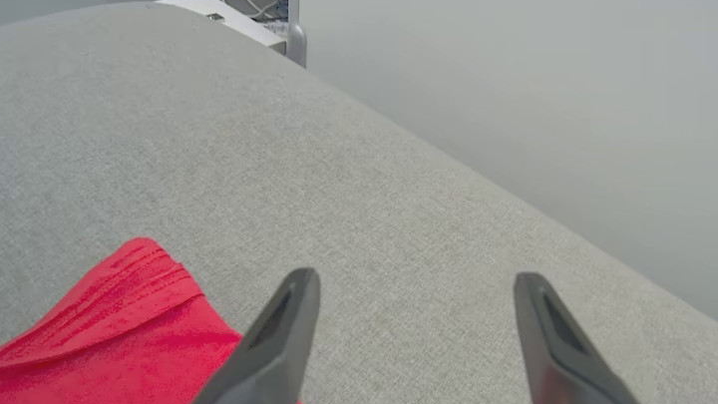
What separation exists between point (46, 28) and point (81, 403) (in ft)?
1.51

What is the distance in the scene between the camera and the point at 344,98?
20.67 inches

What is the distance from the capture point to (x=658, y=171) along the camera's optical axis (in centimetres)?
52.2

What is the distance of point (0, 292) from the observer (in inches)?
11.79

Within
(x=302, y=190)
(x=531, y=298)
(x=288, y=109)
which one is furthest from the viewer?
(x=288, y=109)

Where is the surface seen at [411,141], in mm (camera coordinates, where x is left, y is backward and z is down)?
(-53, -491, -60)

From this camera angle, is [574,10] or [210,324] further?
[574,10]

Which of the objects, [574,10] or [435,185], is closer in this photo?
[435,185]

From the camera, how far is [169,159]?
397 mm

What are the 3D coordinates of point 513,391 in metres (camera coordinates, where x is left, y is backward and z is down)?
(-0.093, -0.282, 0.115)

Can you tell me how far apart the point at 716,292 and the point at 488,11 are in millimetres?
429

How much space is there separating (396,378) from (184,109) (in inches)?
12.03

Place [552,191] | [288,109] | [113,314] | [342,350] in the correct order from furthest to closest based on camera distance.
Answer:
1. [552,191]
2. [288,109]
3. [342,350]
4. [113,314]

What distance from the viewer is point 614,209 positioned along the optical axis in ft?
1.90

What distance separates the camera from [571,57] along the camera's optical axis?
0.55m

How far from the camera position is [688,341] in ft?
1.12

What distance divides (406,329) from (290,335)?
22.8cm

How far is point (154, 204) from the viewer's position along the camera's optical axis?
14.14 inches

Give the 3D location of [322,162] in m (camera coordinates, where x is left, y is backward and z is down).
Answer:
(0.030, -0.420, -0.033)

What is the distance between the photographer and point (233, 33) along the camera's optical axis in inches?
24.16

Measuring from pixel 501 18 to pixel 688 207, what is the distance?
0.31 m

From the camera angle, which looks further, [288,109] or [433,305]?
[288,109]

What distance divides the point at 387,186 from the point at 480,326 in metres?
0.15
